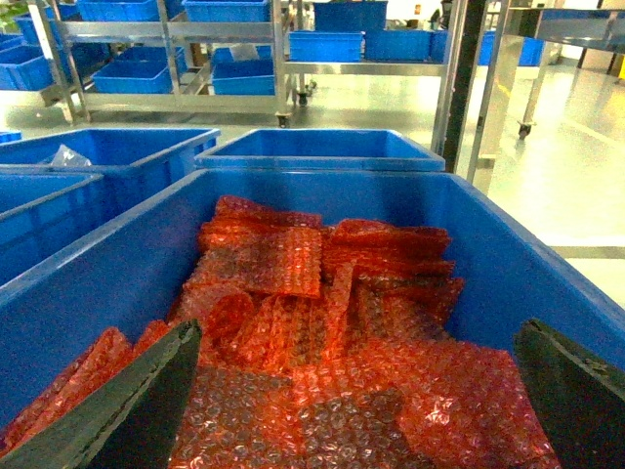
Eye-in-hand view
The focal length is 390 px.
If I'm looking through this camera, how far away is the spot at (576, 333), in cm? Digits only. 22.1
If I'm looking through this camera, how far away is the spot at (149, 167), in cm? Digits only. 59.9
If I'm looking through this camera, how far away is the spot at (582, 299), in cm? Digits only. 21.9
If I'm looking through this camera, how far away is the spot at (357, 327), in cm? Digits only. 34.3
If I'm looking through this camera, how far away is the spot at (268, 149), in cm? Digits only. 94.0
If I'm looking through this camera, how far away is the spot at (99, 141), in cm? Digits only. 96.6
